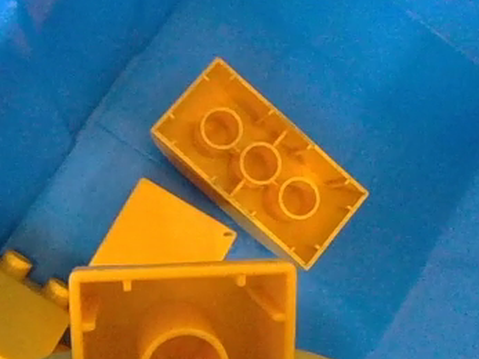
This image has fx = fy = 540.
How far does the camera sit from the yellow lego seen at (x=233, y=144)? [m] 0.166
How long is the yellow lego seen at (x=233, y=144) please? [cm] 6.4
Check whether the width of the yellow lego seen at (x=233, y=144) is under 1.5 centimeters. Nope.
